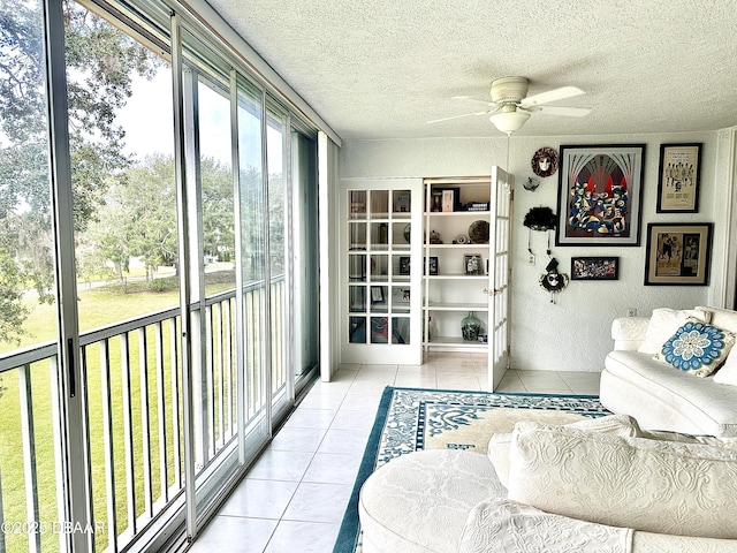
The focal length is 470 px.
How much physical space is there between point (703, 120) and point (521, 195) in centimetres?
159

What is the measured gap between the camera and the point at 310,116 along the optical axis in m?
3.67

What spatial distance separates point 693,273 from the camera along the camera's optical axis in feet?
15.2

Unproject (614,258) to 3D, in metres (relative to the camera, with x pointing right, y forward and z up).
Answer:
(2.44, 4.70, 0.18)

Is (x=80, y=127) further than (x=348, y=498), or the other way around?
(x=348, y=498)

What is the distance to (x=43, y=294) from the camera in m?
1.40

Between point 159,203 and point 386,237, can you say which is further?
point 386,237

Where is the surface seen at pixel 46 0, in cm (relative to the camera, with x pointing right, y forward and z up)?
(-91, 134, 78)

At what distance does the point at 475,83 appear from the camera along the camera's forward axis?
3016mm

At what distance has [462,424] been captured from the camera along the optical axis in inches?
136

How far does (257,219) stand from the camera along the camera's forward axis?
2932mm

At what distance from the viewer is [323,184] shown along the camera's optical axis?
4441 mm

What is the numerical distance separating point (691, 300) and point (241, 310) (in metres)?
4.39

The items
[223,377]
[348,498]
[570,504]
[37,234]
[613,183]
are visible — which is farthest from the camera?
[613,183]

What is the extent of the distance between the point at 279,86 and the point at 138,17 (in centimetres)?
105

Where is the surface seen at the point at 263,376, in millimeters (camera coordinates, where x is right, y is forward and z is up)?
(-740, 3324, -700)

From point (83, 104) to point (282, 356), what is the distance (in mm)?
2597

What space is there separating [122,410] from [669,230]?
16.0ft

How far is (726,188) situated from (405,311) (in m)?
3.25

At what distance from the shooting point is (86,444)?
180 centimetres

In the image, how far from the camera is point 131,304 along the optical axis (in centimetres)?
238

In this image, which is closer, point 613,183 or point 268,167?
point 268,167

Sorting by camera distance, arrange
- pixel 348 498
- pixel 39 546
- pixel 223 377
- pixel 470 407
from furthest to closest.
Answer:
pixel 470 407 > pixel 223 377 > pixel 348 498 > pixel 39 546
